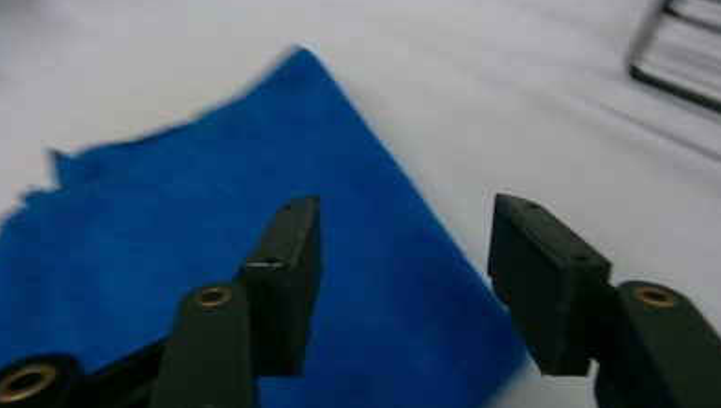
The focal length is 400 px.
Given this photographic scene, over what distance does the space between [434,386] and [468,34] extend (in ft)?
0.581

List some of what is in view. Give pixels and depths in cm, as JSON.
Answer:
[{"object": "cloth", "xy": [203, 254], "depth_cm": 16.2}]

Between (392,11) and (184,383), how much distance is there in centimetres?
23.0

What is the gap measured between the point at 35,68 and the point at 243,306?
274 mm

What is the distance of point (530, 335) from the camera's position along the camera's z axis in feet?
0.263

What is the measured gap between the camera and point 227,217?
16.8 centimetres

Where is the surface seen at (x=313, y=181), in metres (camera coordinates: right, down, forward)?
(-0.020, -0.010, 0.169)

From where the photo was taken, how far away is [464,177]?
0.546 ft

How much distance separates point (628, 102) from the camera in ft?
0.577

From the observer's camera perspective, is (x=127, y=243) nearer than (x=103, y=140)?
Yes

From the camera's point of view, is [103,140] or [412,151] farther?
[103,140]

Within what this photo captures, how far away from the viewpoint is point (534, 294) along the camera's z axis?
0.078m

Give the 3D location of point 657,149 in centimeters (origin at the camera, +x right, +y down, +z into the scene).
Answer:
(12.3, -2.3, 16.1)

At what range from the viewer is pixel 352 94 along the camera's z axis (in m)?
0.200

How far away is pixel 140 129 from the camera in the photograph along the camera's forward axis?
206 mm

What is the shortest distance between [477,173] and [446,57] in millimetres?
75

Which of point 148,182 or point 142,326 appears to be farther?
point 148,182

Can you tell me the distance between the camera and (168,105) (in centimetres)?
21.3
